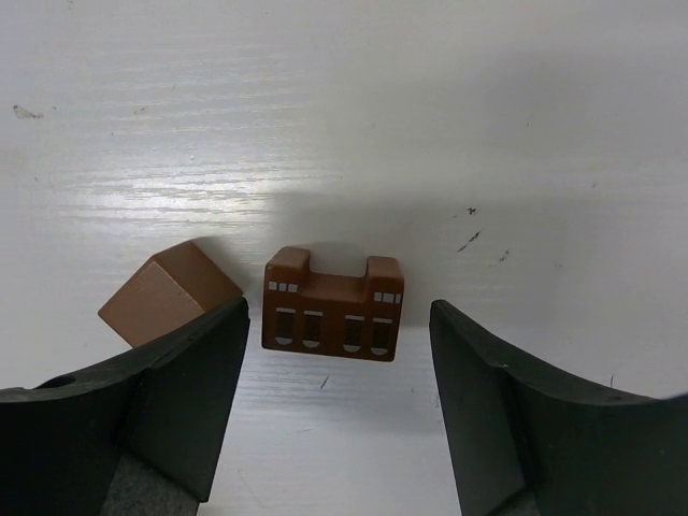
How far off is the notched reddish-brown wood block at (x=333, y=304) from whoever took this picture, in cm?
13.6 cm, roughly.
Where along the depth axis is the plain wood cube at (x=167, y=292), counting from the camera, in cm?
Maybe 13.4 cm.
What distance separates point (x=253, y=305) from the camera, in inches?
Depth: 6.5 in.
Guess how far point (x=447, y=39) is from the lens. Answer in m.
Close to 0.145 m.
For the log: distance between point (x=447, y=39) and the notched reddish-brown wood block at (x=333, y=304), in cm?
About 9.9 cm, straight-line.
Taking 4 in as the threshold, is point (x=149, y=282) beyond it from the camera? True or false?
true
